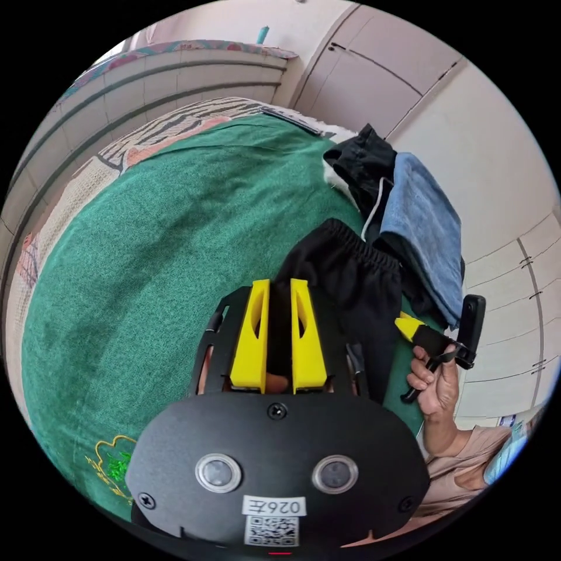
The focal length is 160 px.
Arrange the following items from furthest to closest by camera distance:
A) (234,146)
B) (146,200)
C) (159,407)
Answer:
(234,146) → (146,200) → (159,407)

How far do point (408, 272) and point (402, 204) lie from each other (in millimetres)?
161

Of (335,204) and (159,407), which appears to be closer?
(159,407)

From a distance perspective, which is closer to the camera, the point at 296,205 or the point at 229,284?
the point at 229,284

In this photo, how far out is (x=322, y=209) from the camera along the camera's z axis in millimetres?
315

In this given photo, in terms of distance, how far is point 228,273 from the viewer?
221 mm

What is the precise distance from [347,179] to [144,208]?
373 millimetres

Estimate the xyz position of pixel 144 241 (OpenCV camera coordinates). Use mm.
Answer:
(-204, -64, 186)

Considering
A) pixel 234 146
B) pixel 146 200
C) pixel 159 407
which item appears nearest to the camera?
pixel 159 407

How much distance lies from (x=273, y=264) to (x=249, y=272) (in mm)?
39

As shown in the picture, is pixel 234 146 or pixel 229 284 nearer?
pixel 229 284

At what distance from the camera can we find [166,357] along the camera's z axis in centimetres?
16.3

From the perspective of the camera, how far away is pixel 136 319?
16.3 cm

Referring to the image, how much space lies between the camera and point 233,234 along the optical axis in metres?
0.241

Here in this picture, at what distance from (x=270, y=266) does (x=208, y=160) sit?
256 millimetres

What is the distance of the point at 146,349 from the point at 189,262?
0.432 feet

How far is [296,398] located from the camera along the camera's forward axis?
0.167 ft

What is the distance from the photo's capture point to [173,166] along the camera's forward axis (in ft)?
0.736

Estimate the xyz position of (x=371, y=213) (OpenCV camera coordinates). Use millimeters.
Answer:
(192, -154, 302)

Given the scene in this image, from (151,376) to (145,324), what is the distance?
0.222 ft

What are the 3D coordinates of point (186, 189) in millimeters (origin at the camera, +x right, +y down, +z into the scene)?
(-166, -164, 226)

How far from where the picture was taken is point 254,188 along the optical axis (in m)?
0.281

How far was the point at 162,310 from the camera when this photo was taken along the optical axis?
18.0 cm
